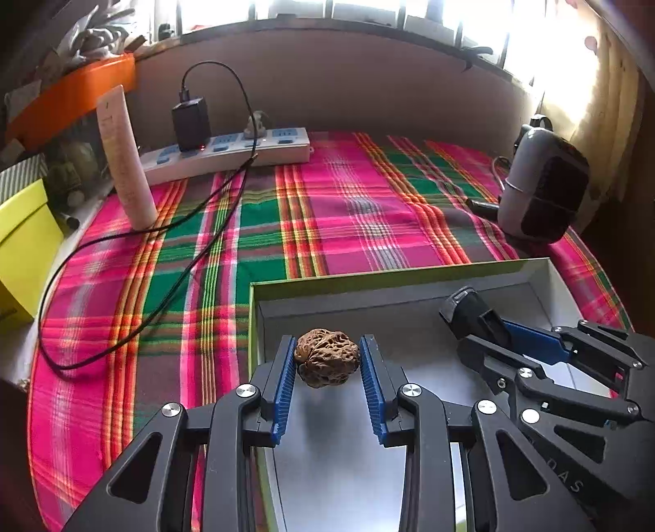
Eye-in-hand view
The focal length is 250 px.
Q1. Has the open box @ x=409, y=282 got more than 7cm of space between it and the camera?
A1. Yes

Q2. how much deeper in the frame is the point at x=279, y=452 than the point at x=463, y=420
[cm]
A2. 4.0cm

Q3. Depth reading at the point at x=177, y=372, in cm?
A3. 12.5cm

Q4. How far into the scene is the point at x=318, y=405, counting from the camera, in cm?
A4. 12.2cm

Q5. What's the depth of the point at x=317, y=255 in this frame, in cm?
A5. 18.9cm

